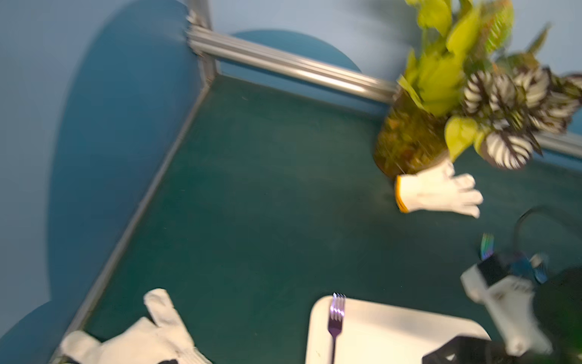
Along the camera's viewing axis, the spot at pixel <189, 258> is 406 millimeters out.
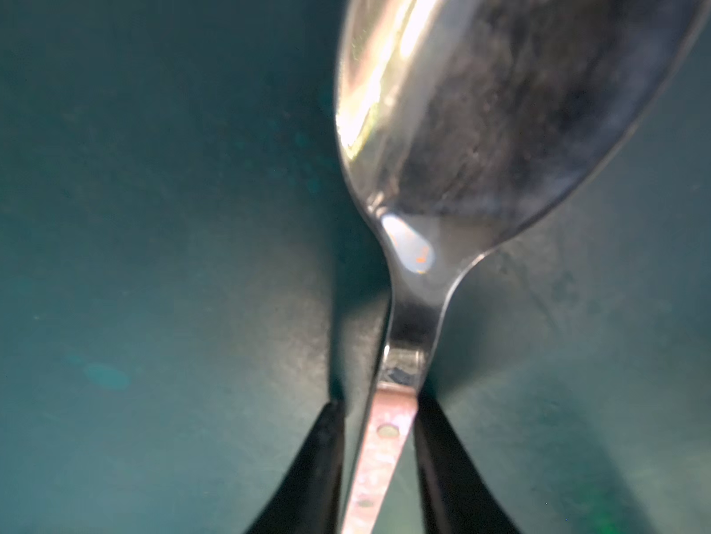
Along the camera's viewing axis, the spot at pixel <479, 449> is 101 millimeters out.
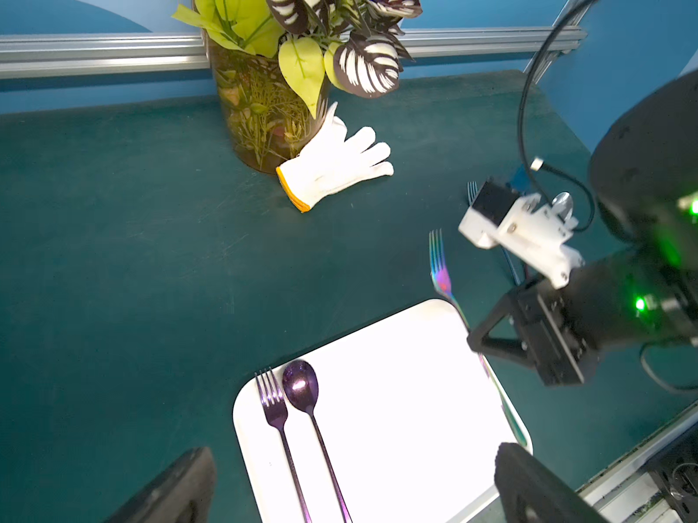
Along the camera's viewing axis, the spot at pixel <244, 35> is 309 millimeters out.
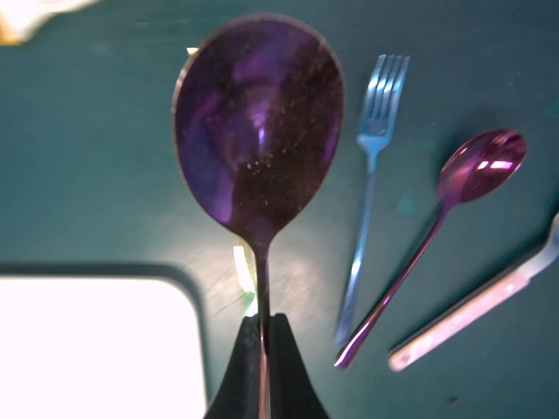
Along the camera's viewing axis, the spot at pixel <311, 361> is 218 millimeters out.
